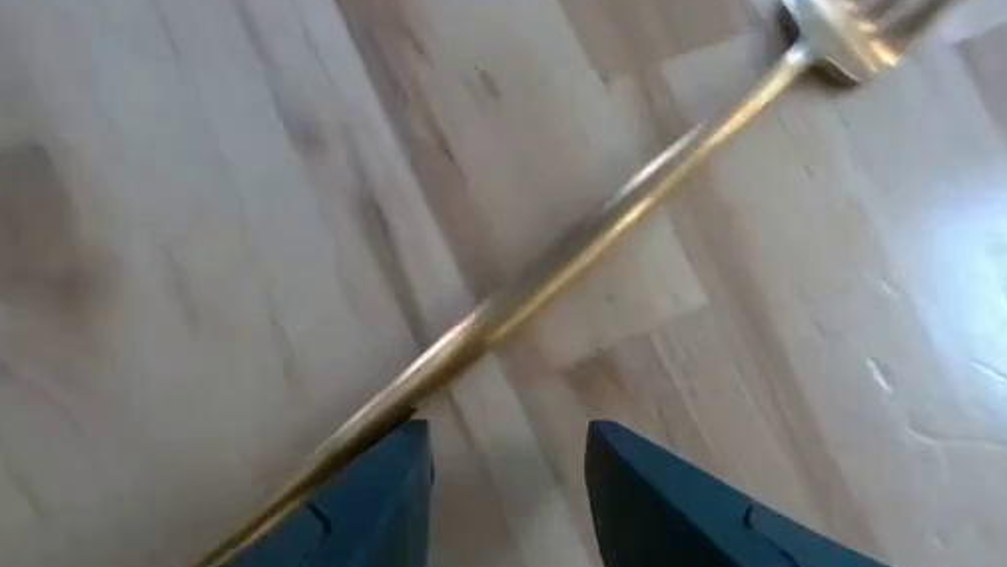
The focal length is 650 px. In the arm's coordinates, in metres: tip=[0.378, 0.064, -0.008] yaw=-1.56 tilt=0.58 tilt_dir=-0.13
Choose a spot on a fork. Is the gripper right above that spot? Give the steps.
Fork: pixel (862, 14)
Spot straight below the gripper: (517, 446)
Offset right in the picture ≈ 0.074 m
Offset up in the picture ≈ 0.088 m
Picture right, in the arm's axes = (cos(yaw), sin(yaw)) = (cos(-1.56), sin(-1.56)) = (0.011, -1.000)
Picture up, in the arm's axes = (-sin(yaw), cos(yaw)) = (1.000, 0.011)
Move = offset right * picture right + offset up * picture up = 0.074 * (0.011, -1.000) + 0.088 * (1.000, 0.011) = (0.089, -0.073) m
Target = tip + move = (0.378, 0.064) + (0.089, -0.073) = (0.467, -0.009) m
Length of the move = sqrt(0.089^2 + (-0.073)^2) = 0.115 m
Lined up (within 0.02 m)? 0.115 >= 0.02, so no
